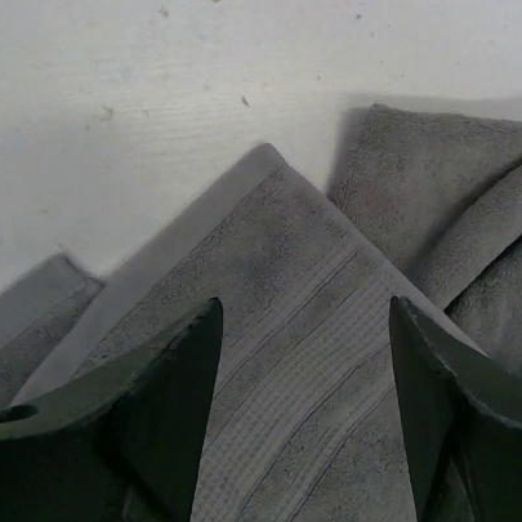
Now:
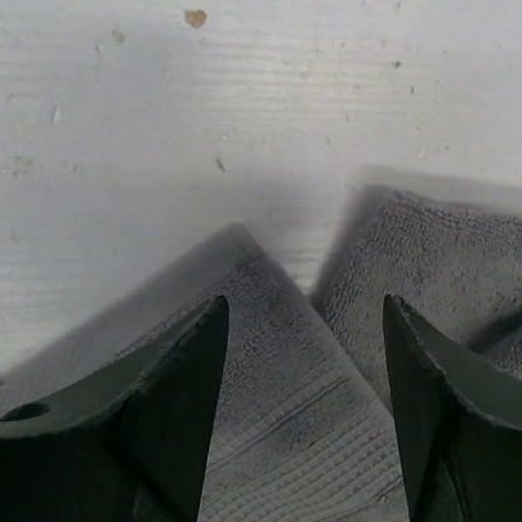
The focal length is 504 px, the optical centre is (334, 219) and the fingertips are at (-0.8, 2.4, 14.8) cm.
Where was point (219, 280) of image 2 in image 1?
[256, 187]
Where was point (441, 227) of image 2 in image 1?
[410, 123]
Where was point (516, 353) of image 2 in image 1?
[479, 212]
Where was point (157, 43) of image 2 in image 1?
[191, 15]
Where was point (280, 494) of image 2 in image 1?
[327, 345]
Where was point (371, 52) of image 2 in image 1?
[339, 9]
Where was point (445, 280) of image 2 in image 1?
[419, 166]
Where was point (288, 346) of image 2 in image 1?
[314, 228]
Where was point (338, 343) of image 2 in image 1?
[351, 223]
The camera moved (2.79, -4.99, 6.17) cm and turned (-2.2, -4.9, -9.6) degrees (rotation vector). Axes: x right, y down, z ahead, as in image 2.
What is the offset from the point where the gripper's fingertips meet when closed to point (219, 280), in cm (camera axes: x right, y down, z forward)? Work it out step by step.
Same point in image 1: (256, 187)
Lens distortion: small
Without the rotation = (256, 187) rotated by (2.2, 4.9, 9.6) degrees = (307, 159)
Shift in y = 159 − 280 = -121 px
Pixels from centre = 159 − 219 = -60 px
Depth = (focal length × move down − pixels from centre × move ahead) / shift = (504 × (-4.99) − (-60) × 6.17) / (-121) = (-2514.96 − (-370.2)) / (-121) = -2144.76 / (-121) = 17.7 cm
Right of the camera = (x − centre x) × depth / focal length = (219 − 334) × 17.7 / 504 = -4.0 cm
Down from the camera = (y − centre y) × depth / focal length = (280 − 219) × 17.7 / 504 = 2.1 cm
From the fingertips = (right, down, depth) − fingertips = (-4.0, 2.1, 17.7) − (-0.8, 2.4, 14.8) = (-3.2, -0.3, 2.9) cm
Is that point where the fingertips would close? no
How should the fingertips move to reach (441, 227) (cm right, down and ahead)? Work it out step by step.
Same point in image 1: (410, 123)
Lens distortion: small
Without the rotation = (410, 123) rotated by (2.2, 4.9, 9.6) degrees = (472, 119)
Shift in y = 119 − 227 = -108 px
Pixels from centre = 119 − 219 = -100 px
Depth = (focal length × move down − pixels from centre × move ahead) / shift = (504 × (-4.99) − (-100) × 6.17) / (-108) = (-2514.96 − (-617)) / (-108) = -1897.96 / (-108) = 17.6 cm
Right of the camera = (x − centre x) × depth / focal length = (441 − 334) × 17.6 / 504 = 3.7 cm
Down from the camera = (y − centre y) × depth / focal length = (227 − 219) × 17.6 / 504 = 0.3 cm
From the fingertips = (right, down, depth) − fingertips = (3.7, 0.3, 17.6) − (-0.8, 2.4, 14.8) = (4.5, -2.1, 2.8) cm
Is that point where the fingertips would close? no
